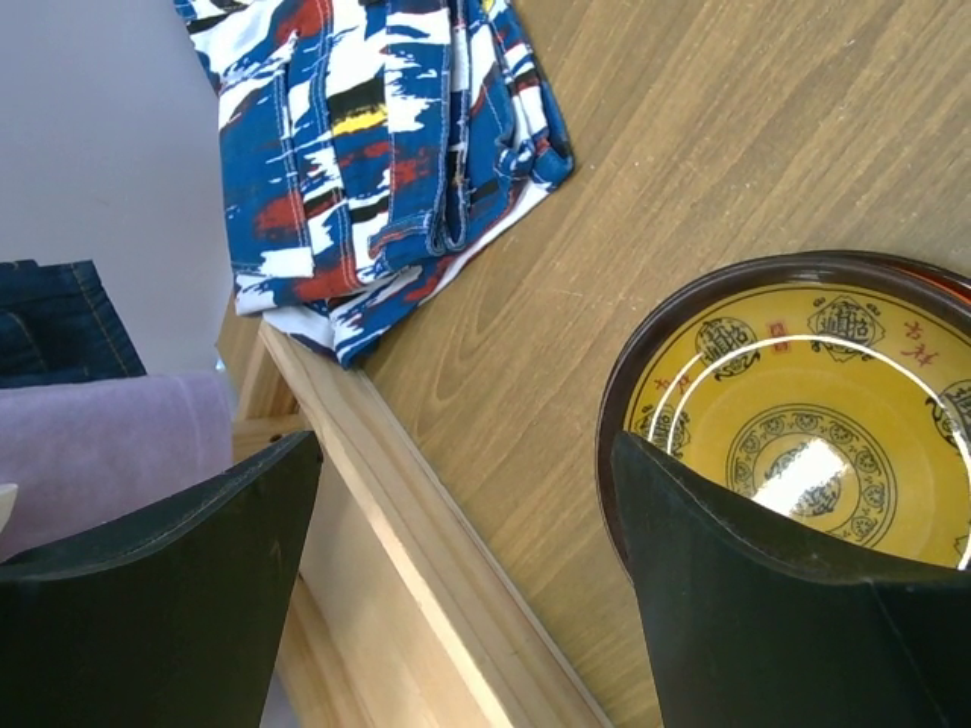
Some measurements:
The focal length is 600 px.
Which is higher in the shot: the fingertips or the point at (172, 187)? The point at (172, 187)
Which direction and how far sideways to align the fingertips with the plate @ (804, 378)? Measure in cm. 11.4 right
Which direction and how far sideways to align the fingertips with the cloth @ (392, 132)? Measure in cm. 5.0 left
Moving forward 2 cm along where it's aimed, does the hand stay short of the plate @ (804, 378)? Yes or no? Yes
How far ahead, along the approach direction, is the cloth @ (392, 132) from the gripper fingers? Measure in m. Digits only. 0.245
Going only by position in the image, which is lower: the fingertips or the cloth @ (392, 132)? The fingertips
